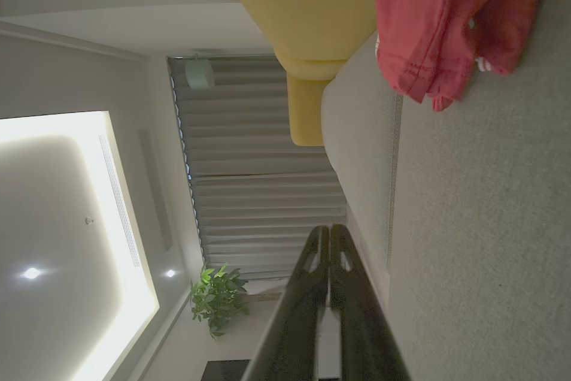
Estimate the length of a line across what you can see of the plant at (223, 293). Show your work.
Actual size ≈ 71.0 cm
Endpoints: (193, 318), (242, 279)
Apparent size = √((242 - 193)² + (318 - 279)²) = 63 px
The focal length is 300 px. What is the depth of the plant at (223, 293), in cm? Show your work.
Distance = focal length × actual size / apparent size = 300 × 71.0 / 63 = 338.1 cm
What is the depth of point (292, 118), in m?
2.788
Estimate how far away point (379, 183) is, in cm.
61.8
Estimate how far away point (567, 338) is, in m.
0.132
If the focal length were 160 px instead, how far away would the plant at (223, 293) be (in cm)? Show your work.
Distance = focal length × actual size / apparent size = 160 × 71.0 / 63 = 180.3 cm
